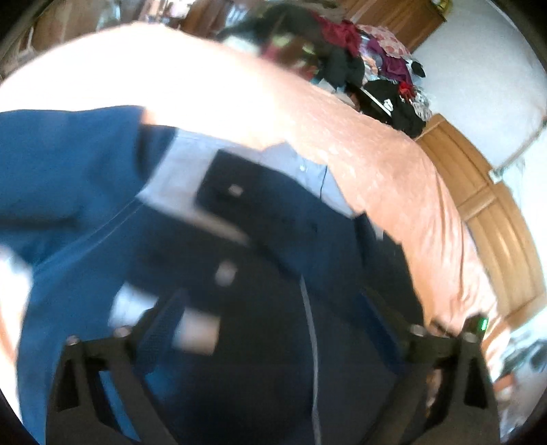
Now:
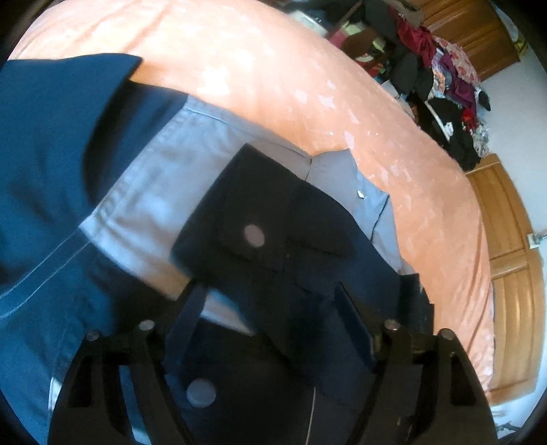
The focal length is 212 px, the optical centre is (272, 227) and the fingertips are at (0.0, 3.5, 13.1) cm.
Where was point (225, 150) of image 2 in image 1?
[206, 156]
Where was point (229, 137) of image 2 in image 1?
[207, 148]
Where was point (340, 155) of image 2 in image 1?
[280, 146]
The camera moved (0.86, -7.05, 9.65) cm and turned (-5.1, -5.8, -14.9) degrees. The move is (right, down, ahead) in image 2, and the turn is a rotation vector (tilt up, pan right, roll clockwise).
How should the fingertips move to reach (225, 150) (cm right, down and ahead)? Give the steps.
In image 1: (206, 156)
Lens distortion: too large to triangulate
Depth by eye ≈ 15.5 cm
Right of the camera ≈ -3.7 cm
Down from the camera ≈ -6.0 cm
Offset = (right, down, depth) - fingertips = (-3.7, -6.0, 15.5) - (0.0, 3.5, 13.1) = (-3.7, -9.5, 2.4) cm
Between the fingers? no
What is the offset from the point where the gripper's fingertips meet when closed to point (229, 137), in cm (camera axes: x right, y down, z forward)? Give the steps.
In image 1: (207, 148)
Lens distortion: too large to triangulate
Depth by eye ≈ 16.0 cm
Right of the camera ≈ -3.6 cm
Down from the camera ≈ -7.4 cm
Offset = (right, down, depth) - fingertips = (-3.6, -7.4, 16.0) - (0.0, 3.5, 13.1) = (-3.6, -10.9, 2.9) cm
Between the fingers? no
